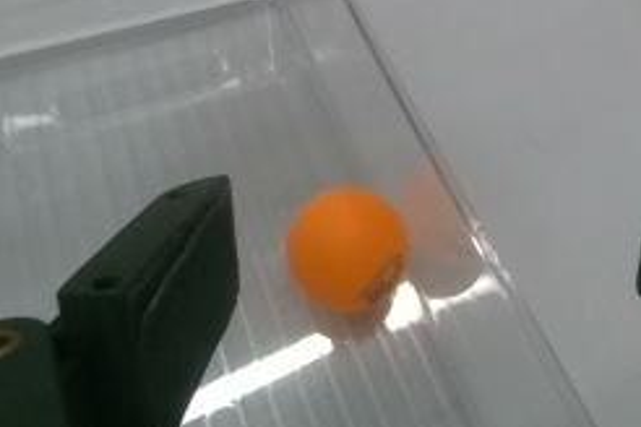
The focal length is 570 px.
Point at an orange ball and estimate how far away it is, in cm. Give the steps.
Position in the image: (347, 248)
Opposite edges: (347, 188), (347, 313)
Span in the image = 313 - 188 = 125 px
Actual span ≈ 4.0 cm
Distance = focal length × actual span / span in the image = 570 × 4.0 / 125 = 18.2 cm
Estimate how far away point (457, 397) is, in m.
0.192
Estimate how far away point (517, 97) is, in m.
0.255
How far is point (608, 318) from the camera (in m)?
0.210
